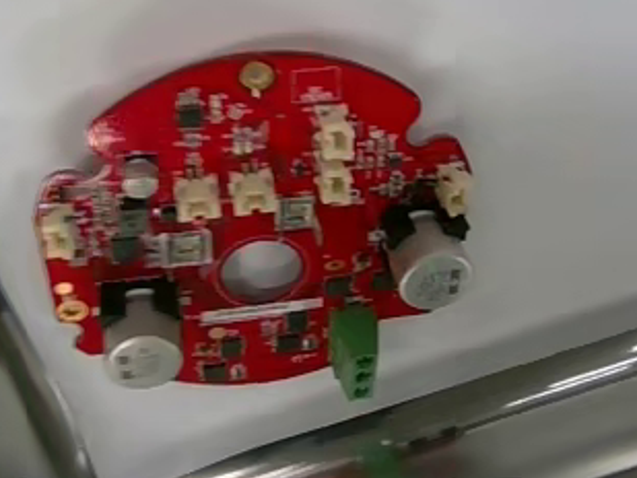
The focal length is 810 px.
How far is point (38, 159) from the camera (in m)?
0.168
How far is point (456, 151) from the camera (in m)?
0.170
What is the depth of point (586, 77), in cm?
18.0
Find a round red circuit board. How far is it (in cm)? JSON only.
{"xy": [256, 244], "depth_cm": 17.7}
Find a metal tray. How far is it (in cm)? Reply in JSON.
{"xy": [479, 413], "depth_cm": 20.8}
